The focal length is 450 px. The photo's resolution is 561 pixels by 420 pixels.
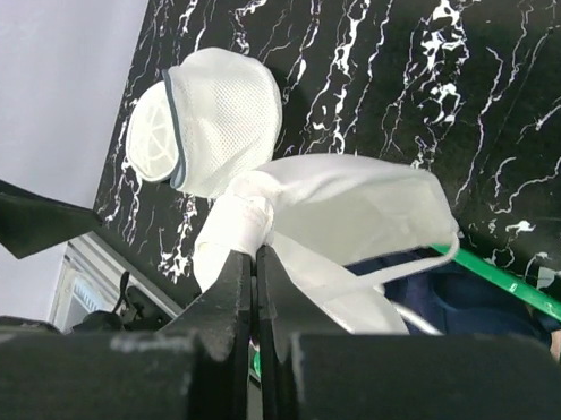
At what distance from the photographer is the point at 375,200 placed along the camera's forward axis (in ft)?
0.657

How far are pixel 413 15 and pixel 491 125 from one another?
0.147 metres

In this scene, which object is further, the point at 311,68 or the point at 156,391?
the point at 311,68

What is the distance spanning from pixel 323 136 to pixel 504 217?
217 mm

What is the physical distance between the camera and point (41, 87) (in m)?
0.684

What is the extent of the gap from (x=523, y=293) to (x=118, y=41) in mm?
707

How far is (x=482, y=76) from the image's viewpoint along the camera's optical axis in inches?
17.18

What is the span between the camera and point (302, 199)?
0.533ft

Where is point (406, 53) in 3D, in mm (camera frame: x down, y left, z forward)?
(-169, -136, 478)

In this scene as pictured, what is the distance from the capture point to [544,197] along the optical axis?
409mm

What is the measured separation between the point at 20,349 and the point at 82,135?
824 millimetres

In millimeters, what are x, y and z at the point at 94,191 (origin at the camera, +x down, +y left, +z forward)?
(-35, 362, 847)

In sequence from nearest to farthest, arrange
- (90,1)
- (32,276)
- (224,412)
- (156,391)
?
(156,391) < (224,412) < (90,1) < (32,276)

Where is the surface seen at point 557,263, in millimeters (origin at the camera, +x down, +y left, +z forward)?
(47, -246, 404)

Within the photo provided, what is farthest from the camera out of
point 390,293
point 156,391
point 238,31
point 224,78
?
point 238,31

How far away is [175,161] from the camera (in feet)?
2.147

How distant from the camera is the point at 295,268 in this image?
0.532ft

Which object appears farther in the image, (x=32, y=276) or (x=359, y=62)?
(x=32, y=276)

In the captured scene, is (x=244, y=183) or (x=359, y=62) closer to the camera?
(x=244, y=183)

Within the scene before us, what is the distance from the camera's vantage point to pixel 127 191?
0.756m

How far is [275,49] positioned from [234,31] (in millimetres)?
84

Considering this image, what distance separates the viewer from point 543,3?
40.6 centimetres

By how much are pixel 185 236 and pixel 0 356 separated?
2.148 ft
